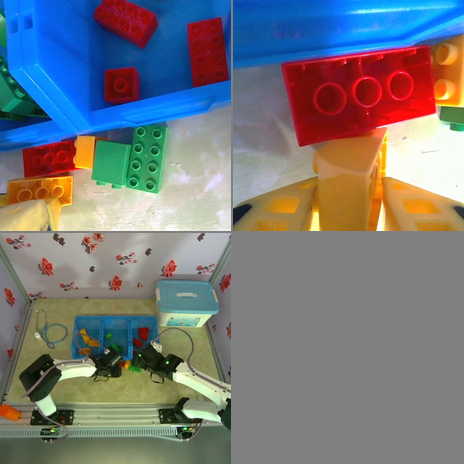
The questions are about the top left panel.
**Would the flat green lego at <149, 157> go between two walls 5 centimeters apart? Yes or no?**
yes

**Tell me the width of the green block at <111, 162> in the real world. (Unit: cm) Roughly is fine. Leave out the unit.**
3

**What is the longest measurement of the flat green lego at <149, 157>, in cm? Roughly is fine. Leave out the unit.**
6

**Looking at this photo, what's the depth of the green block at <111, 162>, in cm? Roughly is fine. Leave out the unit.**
19

